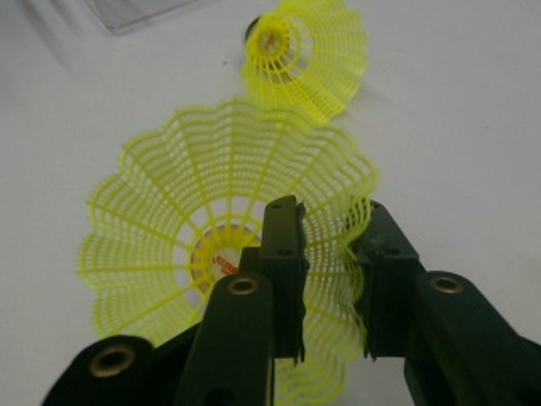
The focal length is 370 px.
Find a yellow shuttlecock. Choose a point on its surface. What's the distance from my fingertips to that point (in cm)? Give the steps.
Where the fingertips would meet: at (318, 231), depth ~ 11.2 cm
Yellow shuttlecock: at (306, 43), depth ~ 20.5 cm
Forward = object depth - fingertip depth = 20.5 - 11.2 = 9.3 cm
Right of the fingertips ~ 0.1 cm
Down from the fingertips ~ -9.8 cm
Straight-line distance = sqrt(forward**2 + right**2 + down**2) = sqrt(9.3**2 + 0.1**2 + (-9.8)**2) = 13.5 cm
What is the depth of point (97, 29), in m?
0.26
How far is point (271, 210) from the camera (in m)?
0.10
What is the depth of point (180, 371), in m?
0.06
